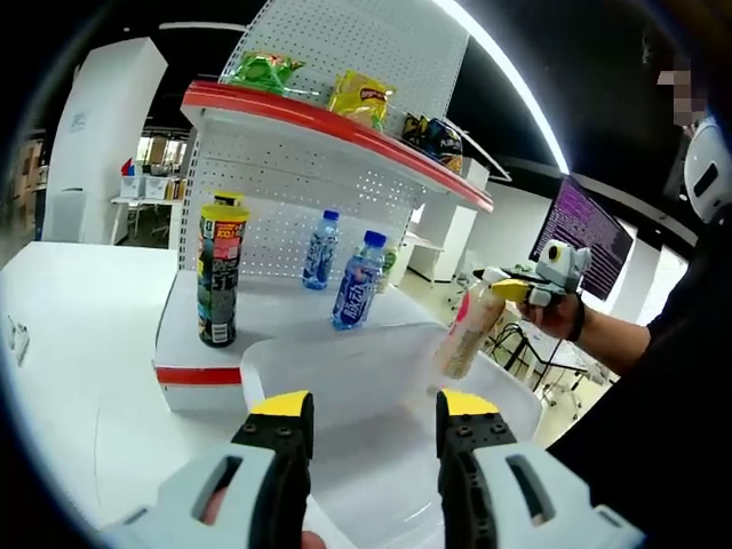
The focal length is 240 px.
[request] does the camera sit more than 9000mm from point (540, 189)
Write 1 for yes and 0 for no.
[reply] 0
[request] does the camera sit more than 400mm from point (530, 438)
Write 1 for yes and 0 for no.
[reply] 0
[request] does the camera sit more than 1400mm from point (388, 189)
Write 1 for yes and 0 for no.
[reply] 0
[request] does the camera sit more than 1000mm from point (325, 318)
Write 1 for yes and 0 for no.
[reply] 0
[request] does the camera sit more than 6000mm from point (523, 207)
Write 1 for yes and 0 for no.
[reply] 0
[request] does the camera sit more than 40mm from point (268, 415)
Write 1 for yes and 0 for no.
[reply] 1
